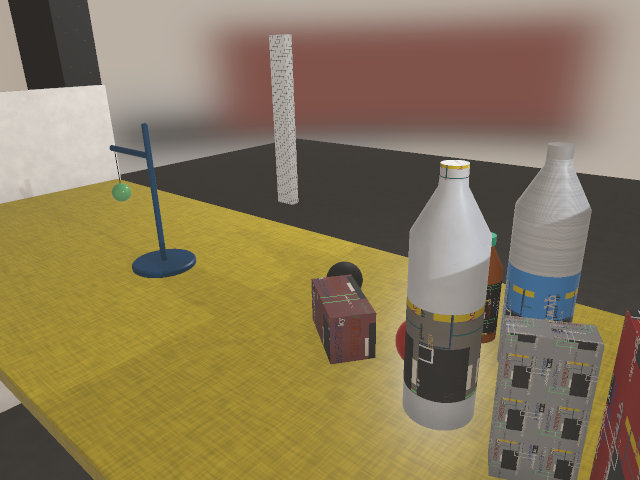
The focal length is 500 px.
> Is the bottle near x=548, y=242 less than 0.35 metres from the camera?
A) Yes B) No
B)
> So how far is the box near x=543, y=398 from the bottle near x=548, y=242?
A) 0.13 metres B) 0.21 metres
B)
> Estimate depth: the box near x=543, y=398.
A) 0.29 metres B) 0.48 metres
B)
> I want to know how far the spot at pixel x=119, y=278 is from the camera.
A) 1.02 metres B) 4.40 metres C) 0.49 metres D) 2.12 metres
A)
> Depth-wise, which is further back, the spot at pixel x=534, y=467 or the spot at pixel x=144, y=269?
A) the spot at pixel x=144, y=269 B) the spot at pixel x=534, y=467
A)
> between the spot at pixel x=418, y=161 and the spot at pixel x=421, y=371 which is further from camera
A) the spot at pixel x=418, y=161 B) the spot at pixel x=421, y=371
A)
